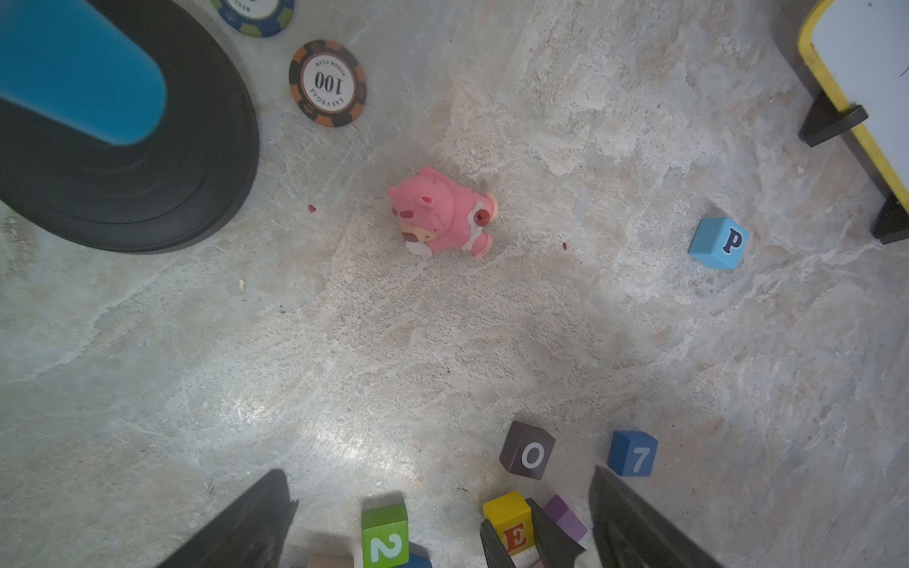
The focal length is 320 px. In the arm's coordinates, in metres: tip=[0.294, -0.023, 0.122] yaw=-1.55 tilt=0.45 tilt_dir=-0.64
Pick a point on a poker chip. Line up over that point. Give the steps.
Poker chip: at (326, 84)
Spot straight below the gripper: (392, 363)
Offset right in the picture ≈ -0.032 m
Offset up in the picture ≈ 0.148 m
Picture right, in the arm's axes = (cos(yaw), sin(yaw)) = (cos(-1.55), sin(-1.55)) = (0.021, -1.000)
Picture up, in the arm's axes = (-sin(yaw), cos(yaw)) = (1.000, 0.021)
Move = offset right × picture right + offset up × picture up = -0.032 × (0.021, -1.000) + 0.148 × (1.000, 0.021) = (0.147, 0.035) m
Goal = tip + move = (0.294, -0.023) + (0.147, 0.035) = (0.441, 0.012) m
Length of the move = √(0.147² + 0.035²) = 0.151 m
Lined up already (within 0.02 m)? 0.151 ≥ 0.02, so no
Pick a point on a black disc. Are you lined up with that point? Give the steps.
Black disc: at (147, 186)
Spot straight below the gripper: (392, 363)
Offset right in the picture ≈ -0.110 m
Offset up in the picture ≈ 0.092 m
Picture right, in the arm's axes = (cos(yaw), sin(yaw)) = (cos(-1.55), sin(-1.55)) = (0.021, -1.000)
Picture up, in the arm's axes = (-sin(yaw), cos(yaw)) = (1.000, 0.021)
Move = offset right × picture right + offset up × picture up = -0.110 × (0.021, -1.000) + 0.092 × (1.000, 0.021) = (0.090, 0.112) m
Goal = tip + move = (0.294, -0.023) + (0.090, 0.112) = (0.384, 0.089) m
Length of the move = √(0.090² + 0.112²) = 0.144 m
Lined up (within 0.02 m)? 0.144 ≥ 0.02, so no
